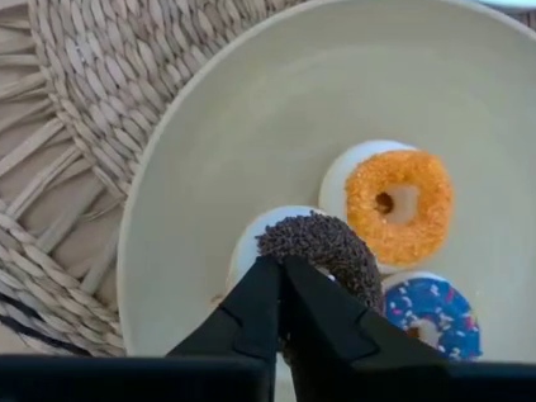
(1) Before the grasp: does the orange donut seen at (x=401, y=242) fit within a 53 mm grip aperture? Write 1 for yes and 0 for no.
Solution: 1
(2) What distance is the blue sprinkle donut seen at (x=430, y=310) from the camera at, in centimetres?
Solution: 14.3 cm
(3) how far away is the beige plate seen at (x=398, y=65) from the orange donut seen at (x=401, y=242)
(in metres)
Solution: 0.069 m
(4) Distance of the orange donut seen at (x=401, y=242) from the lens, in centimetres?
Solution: 14.5 cm
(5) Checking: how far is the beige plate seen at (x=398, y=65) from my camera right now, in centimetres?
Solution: 15.8 cm
